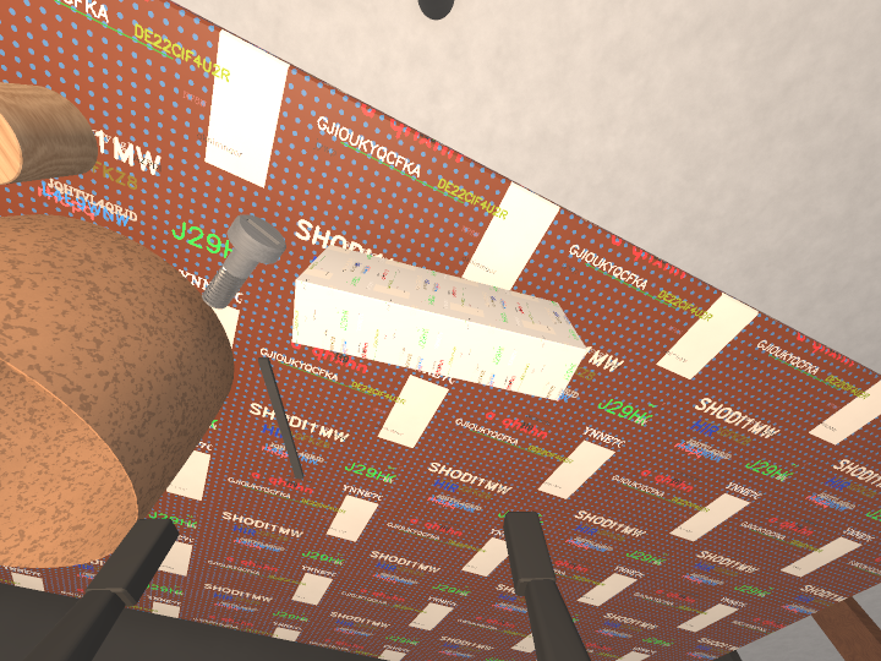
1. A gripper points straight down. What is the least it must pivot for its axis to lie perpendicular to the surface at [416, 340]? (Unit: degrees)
0 deg
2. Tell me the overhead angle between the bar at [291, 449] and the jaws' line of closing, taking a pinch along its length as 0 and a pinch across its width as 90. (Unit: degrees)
89 deg
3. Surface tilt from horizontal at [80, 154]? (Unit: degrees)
90 deg
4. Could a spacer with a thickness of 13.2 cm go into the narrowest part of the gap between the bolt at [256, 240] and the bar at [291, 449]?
no
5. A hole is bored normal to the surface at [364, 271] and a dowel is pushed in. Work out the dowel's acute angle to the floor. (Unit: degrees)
0 deg
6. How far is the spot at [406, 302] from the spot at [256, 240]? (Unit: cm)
11.8 cm
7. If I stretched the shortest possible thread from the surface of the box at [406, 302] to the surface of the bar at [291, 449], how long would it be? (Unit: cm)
9.2 cm
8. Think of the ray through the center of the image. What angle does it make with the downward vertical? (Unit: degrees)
30 deg
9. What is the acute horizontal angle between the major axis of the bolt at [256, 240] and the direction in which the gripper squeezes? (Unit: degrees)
47 deg
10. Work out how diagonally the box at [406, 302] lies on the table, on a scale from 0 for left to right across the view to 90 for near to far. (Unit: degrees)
15 deg
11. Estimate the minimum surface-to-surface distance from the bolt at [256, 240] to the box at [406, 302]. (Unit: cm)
2.9 cm
